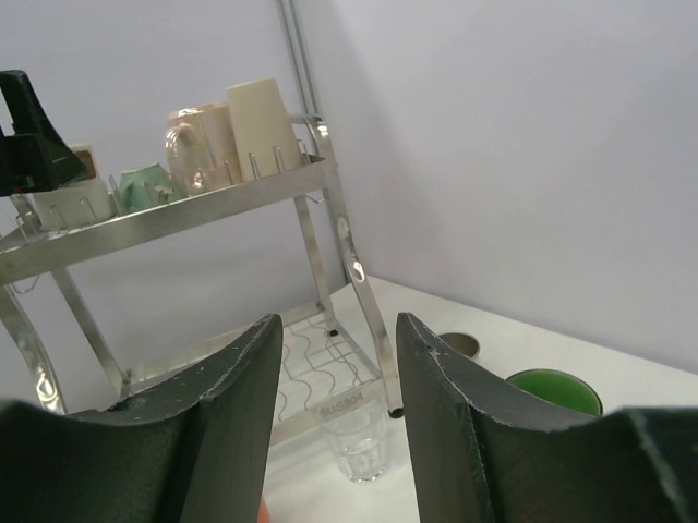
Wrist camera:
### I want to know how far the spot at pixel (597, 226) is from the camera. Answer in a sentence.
The spot at pixel (597, 226) sits about 589 millimetres away.

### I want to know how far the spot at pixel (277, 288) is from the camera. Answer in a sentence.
The spot at pixel (277, 288) sits about 967 millimetres away.

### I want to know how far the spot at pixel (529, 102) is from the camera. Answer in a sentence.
The spot at pixel (529, 102) sits about 589 millimetres away.

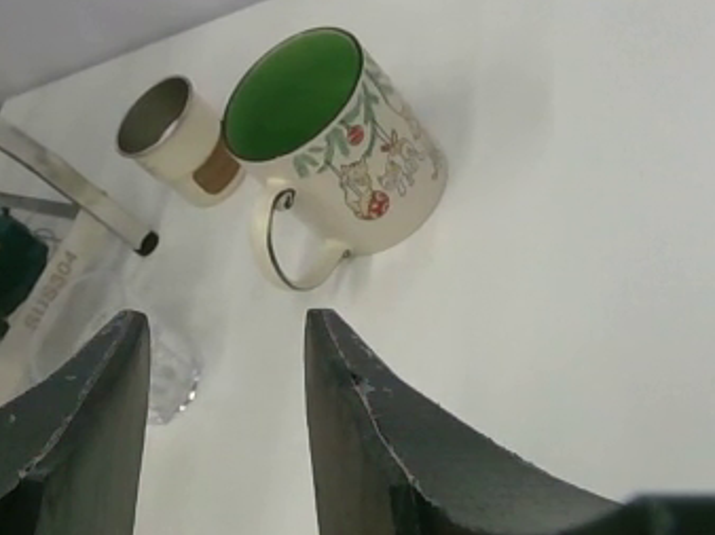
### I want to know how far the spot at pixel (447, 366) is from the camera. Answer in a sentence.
The spot at pixel (447, 366) sits about 469 millimetres away.

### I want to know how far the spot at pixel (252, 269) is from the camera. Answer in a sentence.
The spot at pixel (252, 269) sits about 591 millimetres away.

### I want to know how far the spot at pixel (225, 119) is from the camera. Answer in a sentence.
The spot at pixel (225, 119) sits about 505 millimetres away.

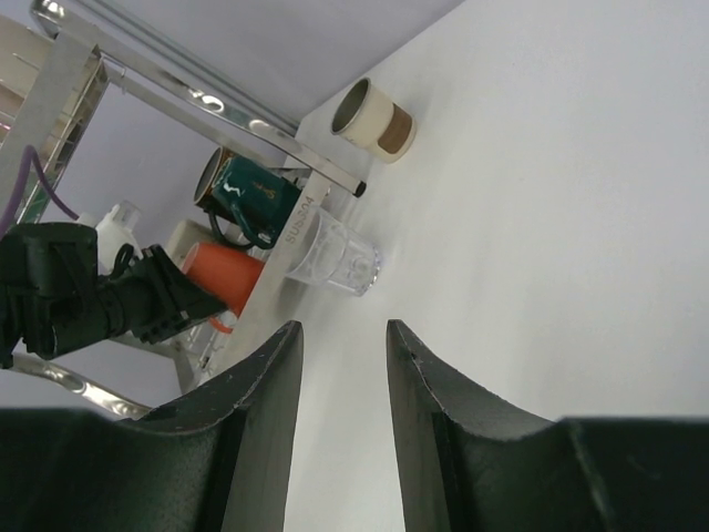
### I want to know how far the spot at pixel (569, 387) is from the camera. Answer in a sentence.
The spot at pixel (569, 387) sits about 261 millimetres away.

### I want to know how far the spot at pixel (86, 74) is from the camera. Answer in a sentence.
The spot at pixel (86, 74) sits about 475 millimetres away.

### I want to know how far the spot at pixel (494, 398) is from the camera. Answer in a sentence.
The spot at pixel (494, 398) sits about 85 millimetres away.

